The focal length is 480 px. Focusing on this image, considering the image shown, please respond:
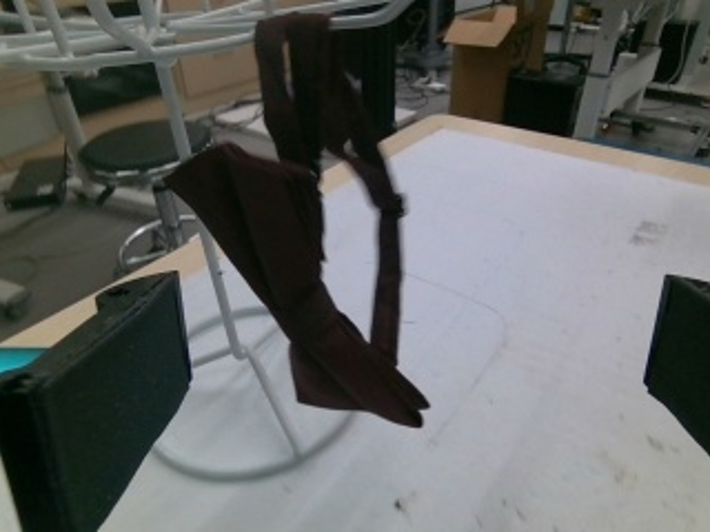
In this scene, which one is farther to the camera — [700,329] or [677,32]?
[677,32]

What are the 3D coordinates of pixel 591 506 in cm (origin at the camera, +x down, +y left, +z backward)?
(11.8, -11.6, -23.2)

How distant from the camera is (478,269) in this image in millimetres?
397

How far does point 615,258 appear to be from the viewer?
403mm

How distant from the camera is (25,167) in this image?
2105 millimetres

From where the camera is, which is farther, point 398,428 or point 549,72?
point 549,72

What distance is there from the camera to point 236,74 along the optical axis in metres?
2.895

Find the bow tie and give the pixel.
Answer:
(287, 256)

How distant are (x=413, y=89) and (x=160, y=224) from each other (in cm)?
224.7

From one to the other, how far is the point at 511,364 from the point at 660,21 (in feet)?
9.095

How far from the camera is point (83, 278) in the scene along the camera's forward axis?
1492mm

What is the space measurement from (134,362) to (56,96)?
192.3 cm

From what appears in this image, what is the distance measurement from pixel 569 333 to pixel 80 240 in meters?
1.737

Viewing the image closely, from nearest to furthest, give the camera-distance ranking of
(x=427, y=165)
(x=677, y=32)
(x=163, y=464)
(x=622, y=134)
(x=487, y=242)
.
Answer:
(x=163, y=464), (x=487, y=242), (x=427, y=165), (x=622, y=134), (x=677, y=32)

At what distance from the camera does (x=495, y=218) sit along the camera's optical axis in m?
0.464

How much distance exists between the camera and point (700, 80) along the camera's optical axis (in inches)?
115.85

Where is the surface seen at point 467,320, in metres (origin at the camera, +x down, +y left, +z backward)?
(0.039, -0.081, -0.345)

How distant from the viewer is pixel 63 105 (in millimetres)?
1658
